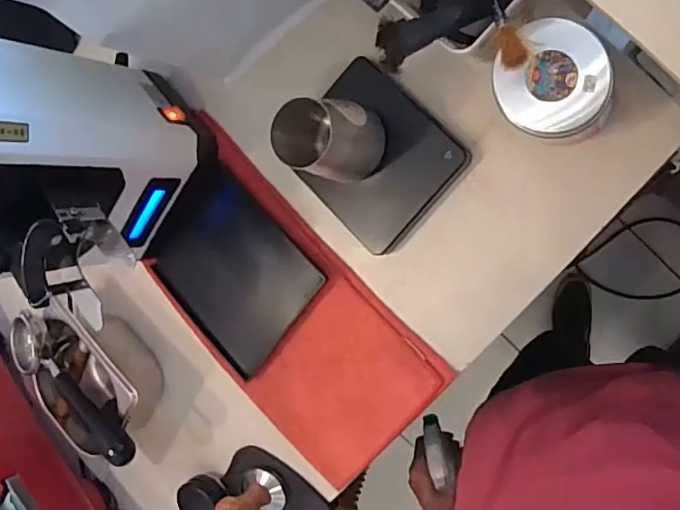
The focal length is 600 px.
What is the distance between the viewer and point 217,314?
645mm

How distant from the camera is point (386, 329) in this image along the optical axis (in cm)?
57.0

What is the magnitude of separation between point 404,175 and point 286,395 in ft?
0.872

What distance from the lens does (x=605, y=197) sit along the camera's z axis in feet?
1.588

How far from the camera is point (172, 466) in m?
0.732

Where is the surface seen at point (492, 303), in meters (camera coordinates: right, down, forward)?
(0.138, 0.045, 0.531)

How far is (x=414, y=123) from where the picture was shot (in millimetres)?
537

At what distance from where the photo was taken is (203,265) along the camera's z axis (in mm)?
649

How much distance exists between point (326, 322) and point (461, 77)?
0.879 feet

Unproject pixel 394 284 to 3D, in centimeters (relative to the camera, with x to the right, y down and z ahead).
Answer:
(5.1, 2.8, 56.6)

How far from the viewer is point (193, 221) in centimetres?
64.6

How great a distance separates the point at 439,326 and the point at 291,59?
0.983 feet

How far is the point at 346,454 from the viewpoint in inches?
24.07

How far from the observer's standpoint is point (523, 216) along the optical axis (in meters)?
0.513

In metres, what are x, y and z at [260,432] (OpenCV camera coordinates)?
(-0.096, 0.197, 0.654)
